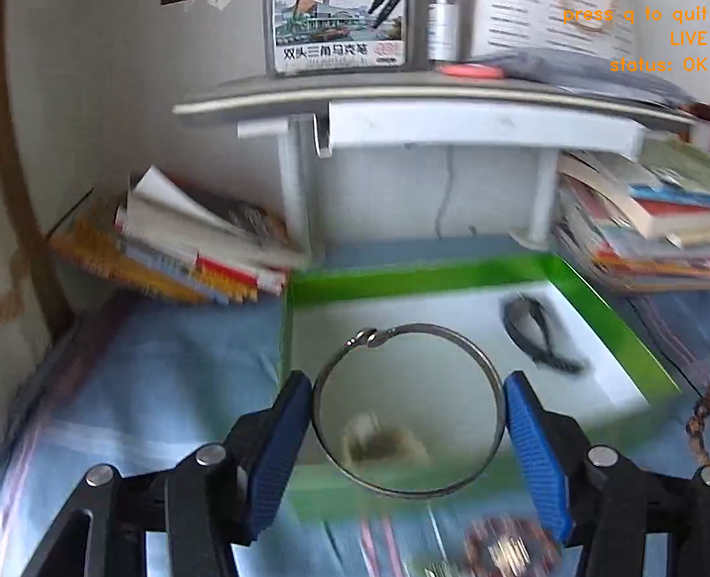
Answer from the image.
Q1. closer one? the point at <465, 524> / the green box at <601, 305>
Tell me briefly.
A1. The point at <465, 524> is the nearer one.

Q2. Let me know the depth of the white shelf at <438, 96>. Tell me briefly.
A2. I'd say 23.7 cm.

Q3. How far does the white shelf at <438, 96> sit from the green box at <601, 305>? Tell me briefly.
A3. approx 22.6 cm

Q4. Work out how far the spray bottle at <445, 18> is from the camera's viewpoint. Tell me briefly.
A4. Roughly 32.8 cm from the viewpoint.

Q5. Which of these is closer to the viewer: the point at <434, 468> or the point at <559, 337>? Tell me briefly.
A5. The point at <434, 468> is closest.

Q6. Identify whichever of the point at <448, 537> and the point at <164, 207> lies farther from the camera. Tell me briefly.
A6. It's the point at <164, 207>.

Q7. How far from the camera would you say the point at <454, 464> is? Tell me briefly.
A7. The depth is 20.2 cm.

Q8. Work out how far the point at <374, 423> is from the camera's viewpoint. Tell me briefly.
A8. I'd estimate 26.0 cm.

